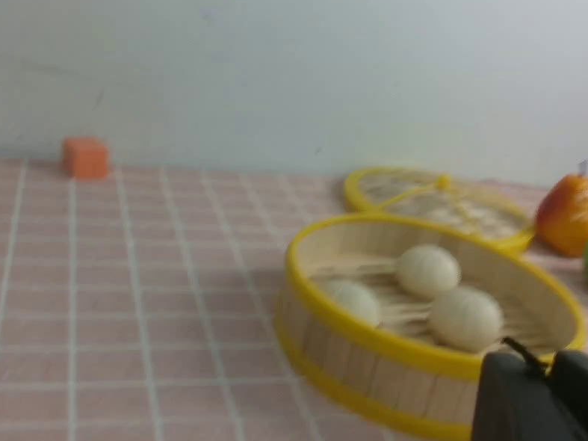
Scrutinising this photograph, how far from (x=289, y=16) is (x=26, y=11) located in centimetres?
28.6

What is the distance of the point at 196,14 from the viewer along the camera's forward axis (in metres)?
0.751

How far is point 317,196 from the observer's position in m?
0.818

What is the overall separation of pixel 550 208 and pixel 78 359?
559 millimetres

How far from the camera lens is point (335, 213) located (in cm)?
77.8

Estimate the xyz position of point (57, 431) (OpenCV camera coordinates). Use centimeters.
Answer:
(-13.5, 12.1, 38.3)

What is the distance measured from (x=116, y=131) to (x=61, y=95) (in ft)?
0.236

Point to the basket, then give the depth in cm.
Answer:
(384,344), 42.5 cm

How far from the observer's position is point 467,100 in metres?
0.915

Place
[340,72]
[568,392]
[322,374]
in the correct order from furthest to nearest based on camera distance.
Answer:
[340,72] → [322,374] → [568,392]

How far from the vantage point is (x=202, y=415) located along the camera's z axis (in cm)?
42.1

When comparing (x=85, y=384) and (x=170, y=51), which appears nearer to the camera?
(x=85, y=384)

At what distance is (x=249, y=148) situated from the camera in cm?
84.3

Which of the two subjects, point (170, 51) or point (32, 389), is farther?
point (170, 51)

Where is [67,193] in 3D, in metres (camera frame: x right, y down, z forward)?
(-0.229, -0.027, 0.678)

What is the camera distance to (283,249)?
663mm

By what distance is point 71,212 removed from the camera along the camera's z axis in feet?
2.103

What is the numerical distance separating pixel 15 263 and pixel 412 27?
0.550 meters
